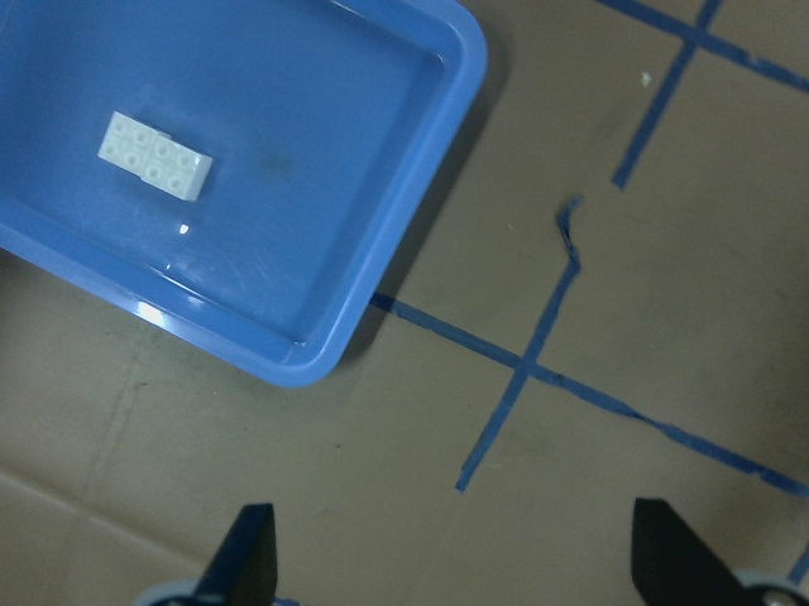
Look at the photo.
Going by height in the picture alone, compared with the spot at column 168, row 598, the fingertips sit higher.
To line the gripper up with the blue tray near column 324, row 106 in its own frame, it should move 0.07 m to the left and 0.17 m up.
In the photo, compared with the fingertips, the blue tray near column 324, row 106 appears higher.
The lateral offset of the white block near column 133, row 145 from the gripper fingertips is 0.19 m to the left.
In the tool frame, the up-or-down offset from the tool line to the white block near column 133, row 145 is 0.14 m up.
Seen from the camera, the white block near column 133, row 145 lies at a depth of 0.38 m.
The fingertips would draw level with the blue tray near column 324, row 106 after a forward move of 0.24 m.
